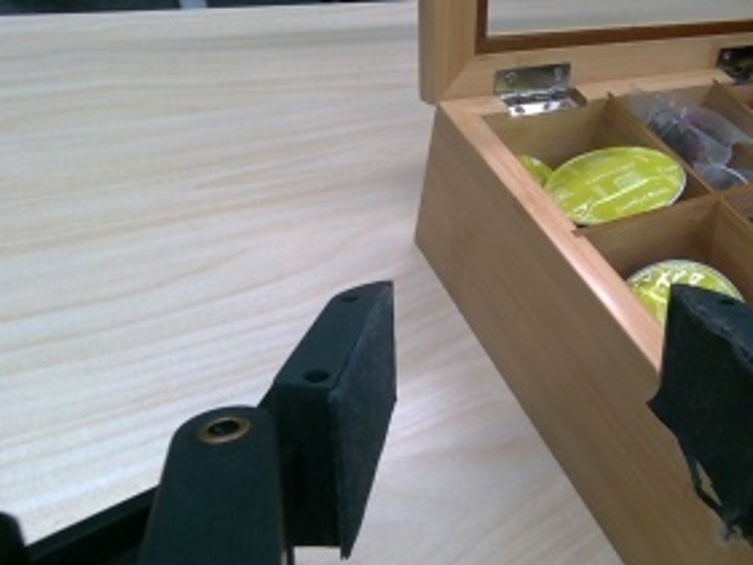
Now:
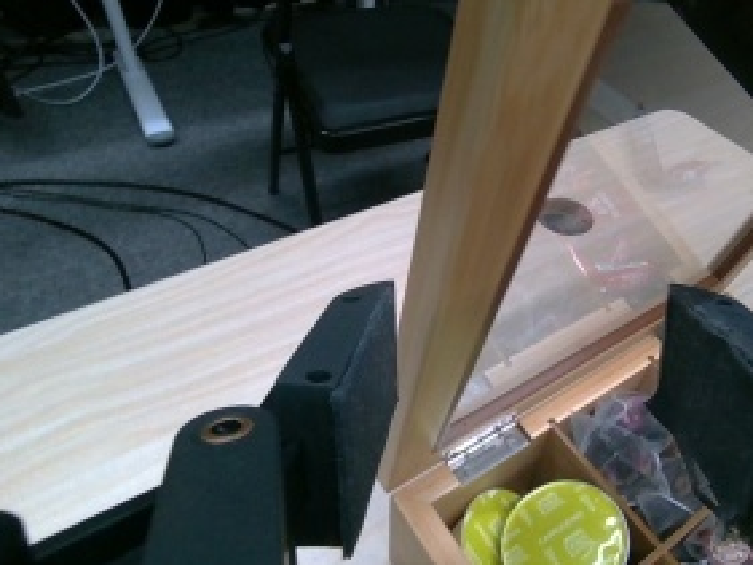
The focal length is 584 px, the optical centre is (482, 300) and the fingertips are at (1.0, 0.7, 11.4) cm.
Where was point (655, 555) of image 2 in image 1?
[710, 198]
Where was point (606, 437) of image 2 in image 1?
[664, 124]
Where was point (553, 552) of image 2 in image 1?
[601, 188]
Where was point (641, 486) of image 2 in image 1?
[697, 161]
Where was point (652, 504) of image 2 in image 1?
[706, 172]
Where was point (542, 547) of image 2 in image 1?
[589, 186]
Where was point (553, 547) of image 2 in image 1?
[601, 185]
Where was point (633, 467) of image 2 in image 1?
[689, 151]
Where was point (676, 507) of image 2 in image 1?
[731, 174]
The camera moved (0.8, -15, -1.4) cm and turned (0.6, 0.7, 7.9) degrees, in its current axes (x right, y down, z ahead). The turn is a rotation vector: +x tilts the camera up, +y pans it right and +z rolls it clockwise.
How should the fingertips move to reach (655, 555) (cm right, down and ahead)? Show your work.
Same point in image 1: (710, 198)
Lens distortion: small
Corrected for the turn = (710, 198) rotated by (-0.6, -0.7, -7.9) degrees = (686, 175)
Shift in y = 175 - 555 = -380 px
Pixels from centre = 175 - 300 = -125 px
Depth = (focal length * move down - pixels from centre * move ahead) / shift = (584 * (-15) - (-125) * (-1.4)) / (-380) = (-8760 - 175) / (-380) = -8935 / (-380) = 23.5 cm
Right of the camera = (x - centre x) * depth / focal length = (655 - 482) * 23.5 / 584 = 7.0 cm
Down from the camera = (y - centre y) * depth / focal length = (555 - 300) * 23.5 / 584 = 10.3 cm
From the fingertips = (right, down, depth) - fingertips = (7.0, 10.3, 23.5) - (1.0, 0.7, 11.4) = (6.0, 9.6, 12.1) cm
Between the fingers? no
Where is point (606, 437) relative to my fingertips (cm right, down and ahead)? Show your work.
Same point in image 1: (664, 124)
Lens distortion: small
Corrected for the turn = (664, 124) rotated by (-0.6, -0.7, -7.9) degrees = (630, 109)
Shift in y = 109 - 437 = -328 px
Pixels from centre = 109 - 300 = -191 px
Depth = (focal length * move down - pixels from centre * move ahead) / shift = (584 * (-15) - (-191) * (-1.4)) / (-328) = (-8760 - 267.4) / (-328) = -9027.4 / (-328) = 27.5 cm
Right of the camera = (x - centre x) * depth / focal length = (606 - 482) * 27.5 / 584 = 5.8 cm
Down from the camera = (y - centre y) * depth / focal length = (437 - 300) * 27.5 / 584 = 6.5 cm
From the fingertips = (right, down, depth) - fingertips = (5.8, 6.5, 27.5) - (1.0, 0.7, 11.4) = (4.8, 5.8, 16.1) cm
Between the fingers? no
